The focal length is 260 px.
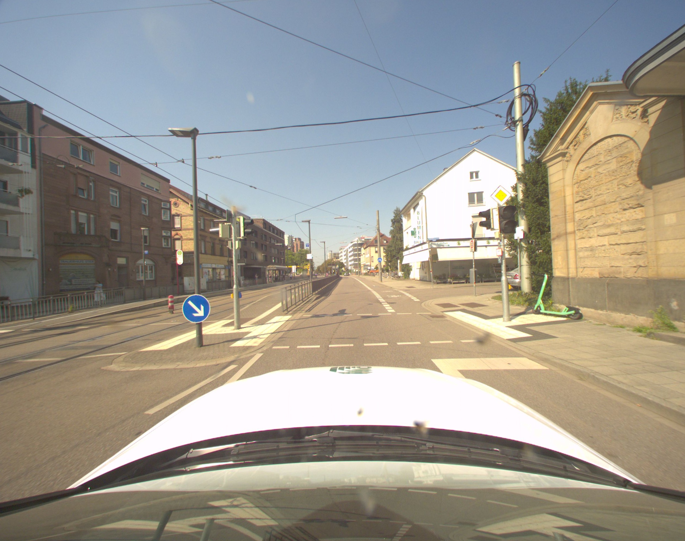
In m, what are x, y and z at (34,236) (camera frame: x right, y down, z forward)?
(-23.24, -2.41, 19.05)

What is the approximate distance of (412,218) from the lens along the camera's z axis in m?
34.0

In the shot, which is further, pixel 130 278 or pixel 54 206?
pixel 130 278

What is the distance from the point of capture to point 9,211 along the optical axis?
53.6ft

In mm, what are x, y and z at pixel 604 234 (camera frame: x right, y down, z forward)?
(5870, -771, 5854)

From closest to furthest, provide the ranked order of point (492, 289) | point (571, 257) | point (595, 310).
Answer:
point (595, 310), point (571, 257), point (492, 289)

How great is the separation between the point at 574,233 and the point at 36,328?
1763cm

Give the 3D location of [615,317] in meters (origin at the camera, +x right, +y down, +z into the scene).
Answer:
(5.87, 1.06, 5.61)

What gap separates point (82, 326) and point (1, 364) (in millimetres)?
4954

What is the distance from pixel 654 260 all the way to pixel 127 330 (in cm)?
1369

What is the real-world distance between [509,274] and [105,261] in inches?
1241

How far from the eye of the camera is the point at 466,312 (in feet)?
28.6

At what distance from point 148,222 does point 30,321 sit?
22.8 metres

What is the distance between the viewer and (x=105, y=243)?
2269 centimetres

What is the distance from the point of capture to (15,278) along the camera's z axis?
17.9 m

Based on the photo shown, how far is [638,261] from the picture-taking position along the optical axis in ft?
17.0

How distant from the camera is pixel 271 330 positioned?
682 cm

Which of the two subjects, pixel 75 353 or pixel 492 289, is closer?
pixel 75 353

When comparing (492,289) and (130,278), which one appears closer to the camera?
(492,289)

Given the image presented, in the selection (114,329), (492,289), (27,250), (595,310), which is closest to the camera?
(595,310)

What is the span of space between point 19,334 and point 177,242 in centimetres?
3519

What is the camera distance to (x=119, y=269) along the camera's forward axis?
2699cm

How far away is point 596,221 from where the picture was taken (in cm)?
604
